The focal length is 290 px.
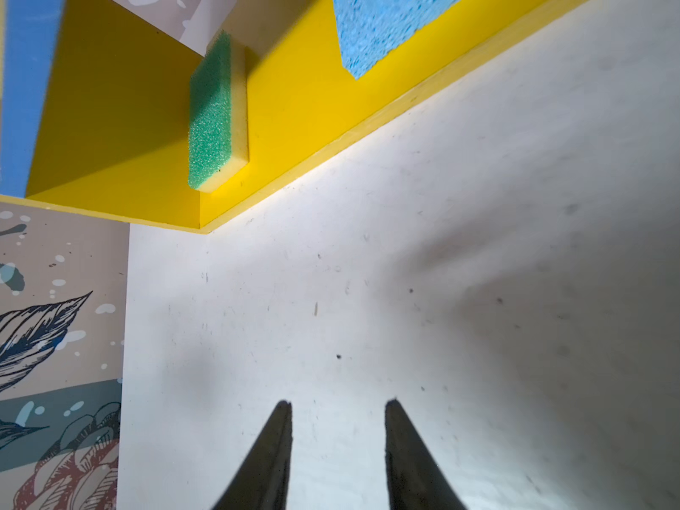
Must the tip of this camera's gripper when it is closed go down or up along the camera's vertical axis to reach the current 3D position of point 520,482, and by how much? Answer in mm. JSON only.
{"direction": "down", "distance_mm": 30}

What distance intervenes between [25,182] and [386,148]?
0.23 m

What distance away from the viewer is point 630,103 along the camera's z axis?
9.9cm

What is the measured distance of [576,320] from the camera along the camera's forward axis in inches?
4.04

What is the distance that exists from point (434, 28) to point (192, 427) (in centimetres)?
34.9

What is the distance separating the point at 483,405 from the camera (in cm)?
11.8

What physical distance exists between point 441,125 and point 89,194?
0.850 feet

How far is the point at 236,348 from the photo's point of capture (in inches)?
9.51

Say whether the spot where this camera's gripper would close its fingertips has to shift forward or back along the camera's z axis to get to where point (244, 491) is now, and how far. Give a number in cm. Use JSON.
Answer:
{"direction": "back", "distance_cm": 3.4}

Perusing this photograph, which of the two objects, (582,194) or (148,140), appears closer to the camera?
(582,194)

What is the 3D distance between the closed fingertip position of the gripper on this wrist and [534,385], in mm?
75

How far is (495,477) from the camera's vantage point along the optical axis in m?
0.11

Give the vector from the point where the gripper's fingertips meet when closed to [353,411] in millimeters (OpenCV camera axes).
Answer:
(8, 31, 64)

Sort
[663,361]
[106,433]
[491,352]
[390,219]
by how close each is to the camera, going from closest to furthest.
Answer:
[663,361], [491,352], [390,219], [106,433]

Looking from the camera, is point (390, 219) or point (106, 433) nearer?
point (390, 219)

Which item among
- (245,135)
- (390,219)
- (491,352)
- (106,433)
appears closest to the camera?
(491,352)

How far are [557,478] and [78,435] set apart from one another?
61.5 cm

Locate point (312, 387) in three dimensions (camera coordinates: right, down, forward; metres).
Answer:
(-0.017, 0.078, 0.181)

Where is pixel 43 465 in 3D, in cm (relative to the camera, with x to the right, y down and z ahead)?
(-42.2, 28.0, 40.6)

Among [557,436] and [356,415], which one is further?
[356,415]

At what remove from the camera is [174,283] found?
1.125ft

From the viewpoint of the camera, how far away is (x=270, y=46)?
230mm

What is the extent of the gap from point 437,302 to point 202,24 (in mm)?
448

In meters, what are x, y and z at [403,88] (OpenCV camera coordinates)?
(0.032, -0.080, 0.146)

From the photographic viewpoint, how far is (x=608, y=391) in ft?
0.31

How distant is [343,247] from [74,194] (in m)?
0.21

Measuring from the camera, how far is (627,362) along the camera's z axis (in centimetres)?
9.3
